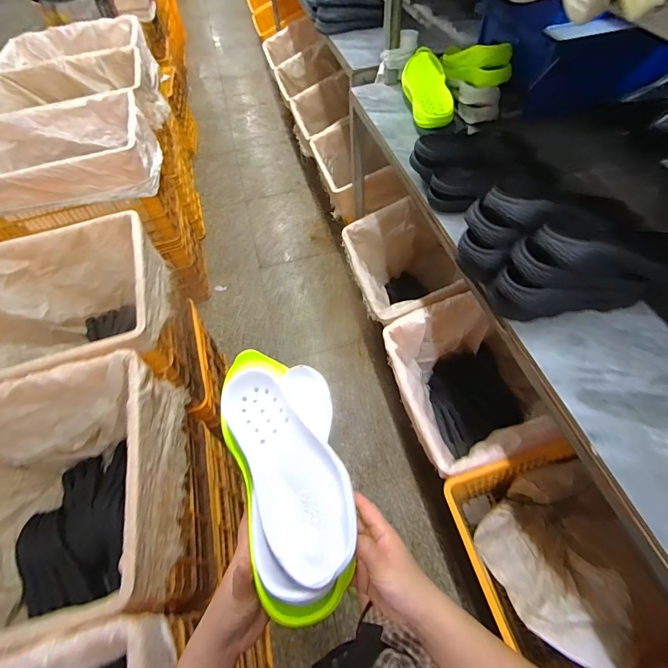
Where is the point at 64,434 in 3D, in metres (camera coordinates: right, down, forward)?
(-0.627, 0.234, 0.865)

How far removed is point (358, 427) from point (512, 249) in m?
1.105

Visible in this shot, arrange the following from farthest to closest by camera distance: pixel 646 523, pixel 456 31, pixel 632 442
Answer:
pixel 456 31
pixel 632 442
pixel 646 523

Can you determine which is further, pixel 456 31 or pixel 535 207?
pixel 456 31

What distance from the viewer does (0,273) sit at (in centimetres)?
106.7

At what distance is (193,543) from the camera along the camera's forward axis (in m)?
0.849

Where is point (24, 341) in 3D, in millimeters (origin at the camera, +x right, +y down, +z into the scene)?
(-983, 22, 1179)

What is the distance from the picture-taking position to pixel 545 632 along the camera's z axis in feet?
2.542

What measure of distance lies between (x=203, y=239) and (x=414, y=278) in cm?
132.8

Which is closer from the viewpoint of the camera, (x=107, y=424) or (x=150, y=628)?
(x=150, y=628)

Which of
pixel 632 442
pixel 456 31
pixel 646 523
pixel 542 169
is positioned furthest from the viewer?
pixel 456 31

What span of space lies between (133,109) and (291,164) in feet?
4.490

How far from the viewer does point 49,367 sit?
79.4 cm

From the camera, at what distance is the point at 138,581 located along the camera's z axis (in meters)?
0.590

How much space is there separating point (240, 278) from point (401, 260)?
934 millimetres

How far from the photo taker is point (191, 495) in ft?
2.996

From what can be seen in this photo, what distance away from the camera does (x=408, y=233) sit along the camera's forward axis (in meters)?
1.467

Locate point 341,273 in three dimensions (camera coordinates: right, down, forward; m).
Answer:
(0.039, -0.331, 2.023)

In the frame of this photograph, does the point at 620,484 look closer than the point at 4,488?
Yes

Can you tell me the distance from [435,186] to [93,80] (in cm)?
198.2

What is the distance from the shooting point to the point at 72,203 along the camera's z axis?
4.573 feet

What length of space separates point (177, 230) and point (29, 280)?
0.661 meters

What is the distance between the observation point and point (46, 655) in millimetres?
522
